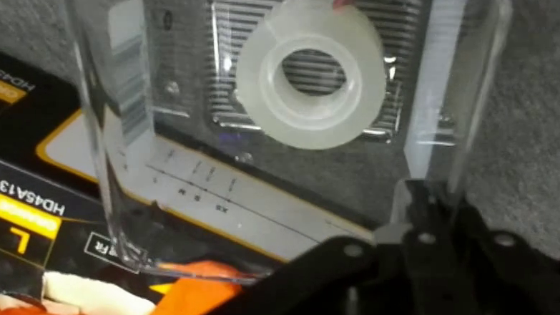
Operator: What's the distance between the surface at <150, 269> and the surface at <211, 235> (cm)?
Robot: Just about 2.4 centimeters.
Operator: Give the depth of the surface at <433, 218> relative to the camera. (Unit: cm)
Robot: The depth is 13.6 centimeters.
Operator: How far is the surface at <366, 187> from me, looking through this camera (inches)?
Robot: Around 9.0 inches.
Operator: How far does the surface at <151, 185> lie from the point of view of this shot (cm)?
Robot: Maybe 20.4 centimeters.
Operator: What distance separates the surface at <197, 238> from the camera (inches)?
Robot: Somewhere near 7.7 inches.
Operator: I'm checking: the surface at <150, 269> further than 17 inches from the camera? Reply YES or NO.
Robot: NO.
